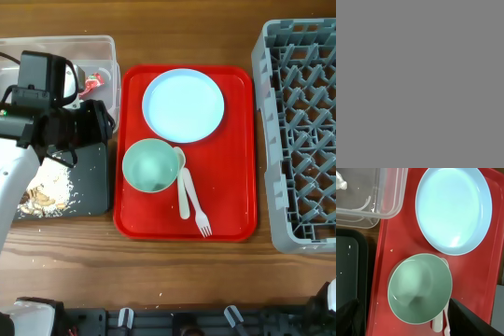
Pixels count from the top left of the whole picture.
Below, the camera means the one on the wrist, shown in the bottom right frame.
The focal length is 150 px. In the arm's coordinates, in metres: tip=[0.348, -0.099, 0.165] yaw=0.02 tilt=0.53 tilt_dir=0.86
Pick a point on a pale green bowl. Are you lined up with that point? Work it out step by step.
Pale green bowl: at (419, 286)
Spot straight below the gripper: (369, 268)
Offset right in the image ~ 0.100 m
Offset up in the image ~ -0.047 m
Image right, in the arm's axes = (cos(yaw), sin(yaw)) = (cos(0.02), sin(0.02)) = (1.000, 0.020)
Image up, in the arm's axes = (-sin(yaw), cos(yaw)) = (-0.020, 1.000)
Move = offset right * image right + offset up * image up = 0.100 * (1.000, 0.020) + (-0.047) * (-0.020, 1.000) = (0.101, -0.045) m
Target = tip + move = (0.348, -0.099) + (0.101, -0.045) = (0.449, -0.144) m
Length of the move = sqrt(0.101**2 + (-0.045)**2) = 0.111 m
Lined up (within 0.02 m)? 0.111 >= 0.02, so no
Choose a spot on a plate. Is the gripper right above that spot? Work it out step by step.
Plate: at (454, 210)
Spot straight below the gripper: (369, 268)
Offset right in the image ~ 0.176 m
Offset up in the image ~ 0.105 m
Image right, in the arm's axes = (cos(yaw), sin(yaw)) = (cos(0.02), sin(0.02)) = (1.000, 0.020)
Image up, in the arm's axes = (-sin(yaw), cos(yaw)) = (-0.020, 1.000)
Move = offset right * image right + offset up * image up = 0.176 * (1.000, 0.020) + 0.105 * (-0.020, 1.000) = (0.174, 0.109) m
Target = tip + move = (0.348, -0.099) + (0.174, 0.109) = (0.522, 0.010) m
Length of the move = sqrt(0.174**2 + 0.109**2) = 0.205 m
Lined up (within 0.02 m)? 0.205 >= 0.02, so no
